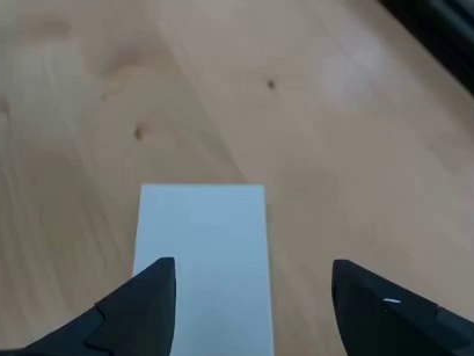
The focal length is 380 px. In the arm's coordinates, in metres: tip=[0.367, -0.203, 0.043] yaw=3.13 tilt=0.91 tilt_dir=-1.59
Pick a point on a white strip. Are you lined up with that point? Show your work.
White strip: pixel (202, 220)
Going straight down, the gripper lands at: (239, 314)
Offset right in the picture ~ -0.014 m
Offset up in the picture ~ 0.039 m
Picture right, in the arm's axes = (cos(yaw), sin(yaw)) = (cos(3.13), sin(3.13)) = (-1.000, 0.012)
Picture up, in the arm's axes = (-sin(yaw), cos(yaw)) = (-0.012, -1.000)
Move = offset right * picture right + offset up * picture up = -0.014 * (-1.000, 0.012) + 0.039 * (-0.012, -1.000) = (0.014, -0.039) m
Target = tip + move = (0.367, -0.203) + (0.014, -0.039) = (0.381, -0.242) m
Length of the move = sqrt(0.014**2 + (-0.039)**2) = 0.041 m
Lined up (within 0.02 m)? 0.041 >= 0.02, so no
